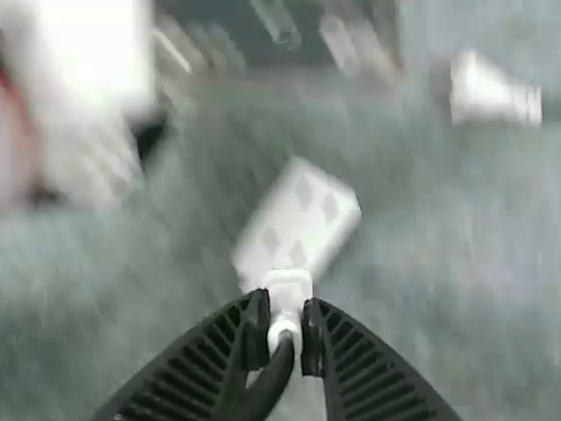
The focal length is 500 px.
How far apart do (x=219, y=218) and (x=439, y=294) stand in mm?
96

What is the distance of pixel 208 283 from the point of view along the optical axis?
206 mm

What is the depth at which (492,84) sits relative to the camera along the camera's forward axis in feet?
0.692

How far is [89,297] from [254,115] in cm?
10.1

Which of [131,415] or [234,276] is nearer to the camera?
[131,415]

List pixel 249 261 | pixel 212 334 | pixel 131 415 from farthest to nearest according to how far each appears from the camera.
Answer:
pixel 249 261 → pixel 212 334 → pixel 131 415

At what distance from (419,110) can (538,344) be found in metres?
0.110

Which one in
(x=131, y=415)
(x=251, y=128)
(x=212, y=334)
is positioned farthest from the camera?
(x=251, y=128)

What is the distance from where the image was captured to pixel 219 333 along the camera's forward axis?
110mm

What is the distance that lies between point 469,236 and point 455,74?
74 millimetres

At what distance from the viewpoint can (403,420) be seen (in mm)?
85

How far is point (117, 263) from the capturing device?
0.685 ft

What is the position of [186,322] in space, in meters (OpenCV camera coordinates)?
(-0.038, 0.045, 0.203)

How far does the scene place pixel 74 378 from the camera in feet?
0.657

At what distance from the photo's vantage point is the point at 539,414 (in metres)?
0.190

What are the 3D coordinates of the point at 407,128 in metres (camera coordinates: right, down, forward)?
(0.056, -0.036, 0.217)

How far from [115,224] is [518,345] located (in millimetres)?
171

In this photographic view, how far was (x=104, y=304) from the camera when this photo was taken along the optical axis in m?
0.206

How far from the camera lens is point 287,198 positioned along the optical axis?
0.663ft

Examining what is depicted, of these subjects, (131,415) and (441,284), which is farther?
(441,284)

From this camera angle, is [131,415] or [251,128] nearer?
[131,415]

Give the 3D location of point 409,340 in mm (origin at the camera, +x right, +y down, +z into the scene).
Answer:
(52, 52, 198)

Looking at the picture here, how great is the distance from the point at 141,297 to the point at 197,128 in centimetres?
7.5
